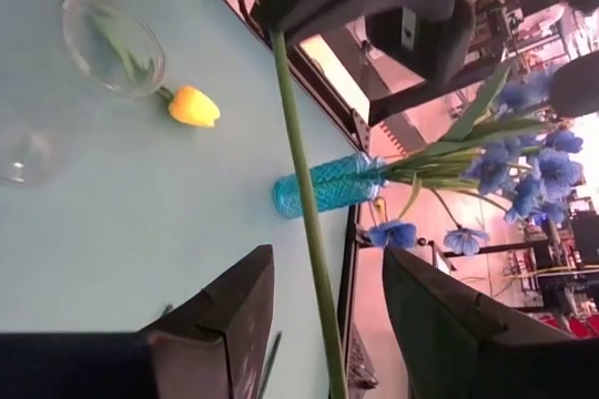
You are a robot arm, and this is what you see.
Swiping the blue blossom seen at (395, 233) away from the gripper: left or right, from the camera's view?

Right

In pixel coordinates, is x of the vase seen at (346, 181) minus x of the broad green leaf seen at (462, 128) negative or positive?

Negative

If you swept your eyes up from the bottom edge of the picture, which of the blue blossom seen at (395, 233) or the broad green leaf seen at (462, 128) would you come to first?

The blue blossom

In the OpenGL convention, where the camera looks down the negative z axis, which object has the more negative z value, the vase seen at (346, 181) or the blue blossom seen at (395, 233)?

The vase

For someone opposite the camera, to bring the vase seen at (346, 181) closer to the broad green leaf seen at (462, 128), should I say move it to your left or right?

Left

